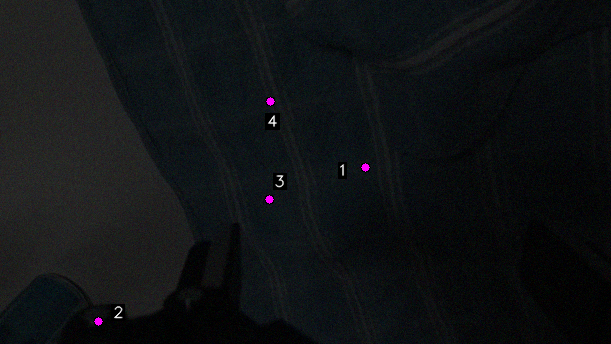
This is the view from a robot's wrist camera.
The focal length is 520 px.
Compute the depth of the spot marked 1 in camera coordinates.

32.6 cm.

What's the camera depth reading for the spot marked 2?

10.2 cm.

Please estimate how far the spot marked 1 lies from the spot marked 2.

24.0 cm.

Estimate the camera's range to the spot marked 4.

32.5 cm.

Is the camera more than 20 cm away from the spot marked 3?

Yep.

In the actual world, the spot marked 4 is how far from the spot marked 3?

7.5 cm.

